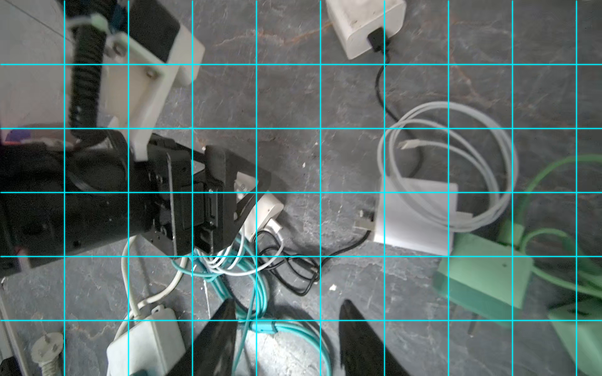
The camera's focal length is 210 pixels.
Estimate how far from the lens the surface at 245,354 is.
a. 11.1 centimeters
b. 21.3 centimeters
b. 21.3 centimeters
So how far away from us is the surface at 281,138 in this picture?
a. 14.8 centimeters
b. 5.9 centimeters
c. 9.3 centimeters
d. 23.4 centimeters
d. 23.4 centimeters
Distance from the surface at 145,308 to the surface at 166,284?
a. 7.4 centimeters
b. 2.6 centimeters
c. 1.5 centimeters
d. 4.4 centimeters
d. 4.4 centimeters
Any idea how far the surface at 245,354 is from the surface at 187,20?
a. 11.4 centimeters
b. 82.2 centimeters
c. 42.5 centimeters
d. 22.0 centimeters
c. 42.5 centimeters
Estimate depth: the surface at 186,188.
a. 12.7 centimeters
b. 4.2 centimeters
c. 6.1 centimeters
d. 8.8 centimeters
a. 12.7 centimeters
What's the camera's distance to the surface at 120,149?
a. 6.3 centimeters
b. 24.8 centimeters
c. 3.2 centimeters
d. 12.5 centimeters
d. 12.5 centimeters
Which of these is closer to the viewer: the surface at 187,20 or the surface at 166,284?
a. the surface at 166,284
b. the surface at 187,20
a. the surface at 166,284
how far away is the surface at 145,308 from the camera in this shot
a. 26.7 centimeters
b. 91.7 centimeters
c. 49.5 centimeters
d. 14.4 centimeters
a. 26.7 centimeters
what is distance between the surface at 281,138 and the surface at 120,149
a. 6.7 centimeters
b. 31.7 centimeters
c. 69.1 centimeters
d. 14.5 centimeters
d. 14.5 centimeters
